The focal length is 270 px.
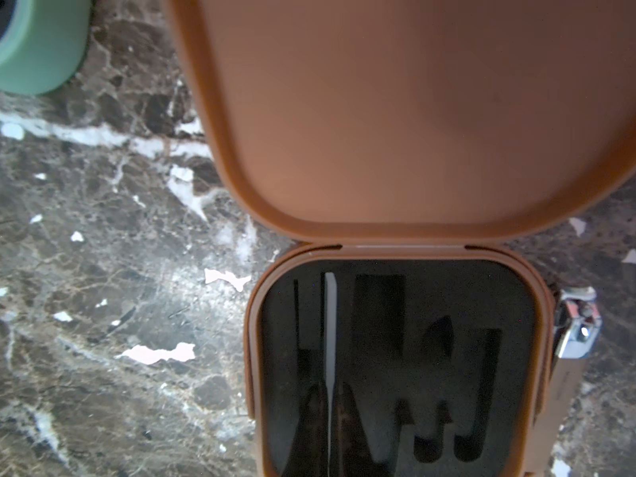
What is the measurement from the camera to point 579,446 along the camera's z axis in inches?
4.72

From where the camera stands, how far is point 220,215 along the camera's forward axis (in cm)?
10.8

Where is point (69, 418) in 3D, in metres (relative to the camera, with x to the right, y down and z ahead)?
(-0.114, 0.077, 0.125)

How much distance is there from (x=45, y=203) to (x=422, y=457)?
6.98 inches

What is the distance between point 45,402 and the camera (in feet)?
0.407

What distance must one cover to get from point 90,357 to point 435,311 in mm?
146

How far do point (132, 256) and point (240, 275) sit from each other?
4.4 centimetres

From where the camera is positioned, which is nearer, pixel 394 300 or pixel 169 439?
pixel 394 300

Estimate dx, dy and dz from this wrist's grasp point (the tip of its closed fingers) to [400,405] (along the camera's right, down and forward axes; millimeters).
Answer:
(28, 8, 8)

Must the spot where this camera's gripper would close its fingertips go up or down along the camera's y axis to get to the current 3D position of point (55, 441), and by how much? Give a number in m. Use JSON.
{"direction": "down", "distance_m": 0.035}

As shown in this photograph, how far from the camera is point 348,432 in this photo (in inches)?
2.69

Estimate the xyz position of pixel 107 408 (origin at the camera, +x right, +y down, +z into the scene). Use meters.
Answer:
(-0.096, 0.072, 0.124)

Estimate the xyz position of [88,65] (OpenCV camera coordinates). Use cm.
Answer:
(-8.3, -5.8, 10.1)

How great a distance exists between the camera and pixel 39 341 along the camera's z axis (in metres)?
0.119

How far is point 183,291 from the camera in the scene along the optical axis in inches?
4.48

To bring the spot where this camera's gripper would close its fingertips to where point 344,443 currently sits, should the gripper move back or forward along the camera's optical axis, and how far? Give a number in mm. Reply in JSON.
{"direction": "back", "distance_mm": 29}

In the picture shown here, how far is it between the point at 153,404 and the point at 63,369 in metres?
0.042

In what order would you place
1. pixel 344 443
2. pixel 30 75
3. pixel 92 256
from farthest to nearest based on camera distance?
1. pixel 92 256
2. pixel 30 75
3. pixel 344 443

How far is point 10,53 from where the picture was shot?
0.273 feet

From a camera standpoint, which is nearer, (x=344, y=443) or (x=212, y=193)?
(x=344, y=443)

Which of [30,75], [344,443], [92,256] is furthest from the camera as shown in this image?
[92,256]

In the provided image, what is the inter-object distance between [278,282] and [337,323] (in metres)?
0.025

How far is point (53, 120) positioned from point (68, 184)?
22 millimetres

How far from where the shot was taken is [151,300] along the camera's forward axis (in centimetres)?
11.5

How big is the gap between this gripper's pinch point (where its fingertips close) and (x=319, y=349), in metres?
0.016

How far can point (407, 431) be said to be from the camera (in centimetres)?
10.2
